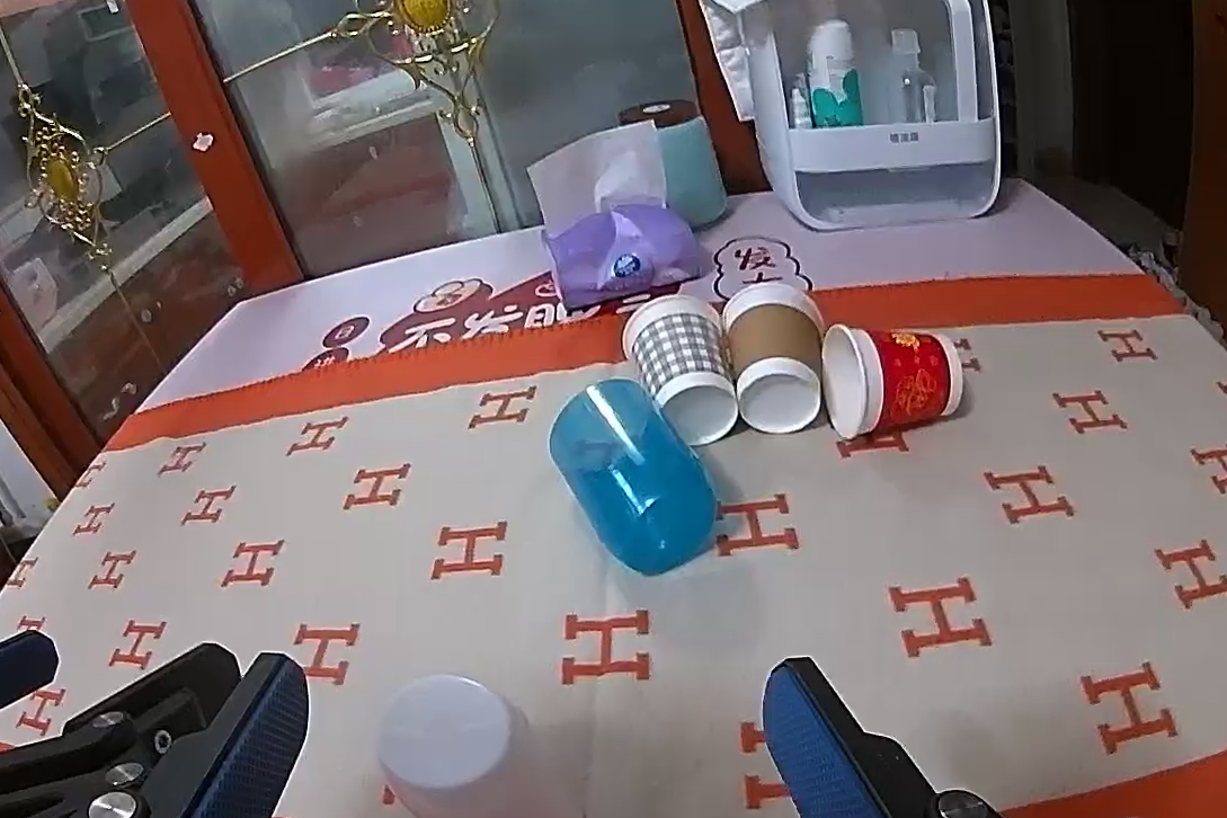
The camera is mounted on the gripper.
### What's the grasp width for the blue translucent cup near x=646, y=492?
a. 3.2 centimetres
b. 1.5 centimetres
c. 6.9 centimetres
c

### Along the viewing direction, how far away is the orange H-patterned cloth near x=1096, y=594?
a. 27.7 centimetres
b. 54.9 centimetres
a

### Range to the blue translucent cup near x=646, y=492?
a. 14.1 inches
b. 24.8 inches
a

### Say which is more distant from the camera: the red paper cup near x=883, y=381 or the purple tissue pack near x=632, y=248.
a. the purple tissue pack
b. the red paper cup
a

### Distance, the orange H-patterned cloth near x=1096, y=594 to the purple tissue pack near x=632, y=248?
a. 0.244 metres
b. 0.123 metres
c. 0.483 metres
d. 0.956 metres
c

